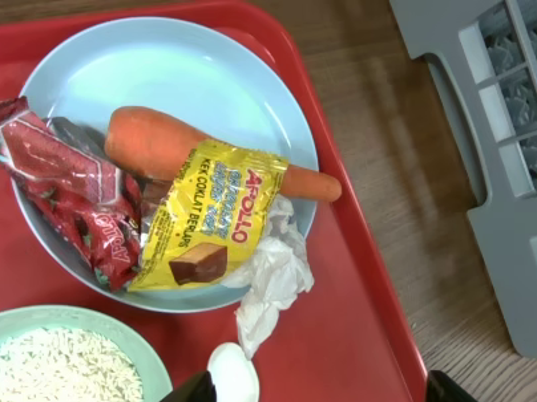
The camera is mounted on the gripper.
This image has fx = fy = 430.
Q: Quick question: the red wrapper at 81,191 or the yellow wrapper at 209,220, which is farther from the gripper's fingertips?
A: The red wrapper
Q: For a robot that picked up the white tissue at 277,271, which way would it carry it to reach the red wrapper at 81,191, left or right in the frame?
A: Left
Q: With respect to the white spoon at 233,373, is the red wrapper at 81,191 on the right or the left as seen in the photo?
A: Left
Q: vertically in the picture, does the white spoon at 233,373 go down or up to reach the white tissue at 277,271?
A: Up
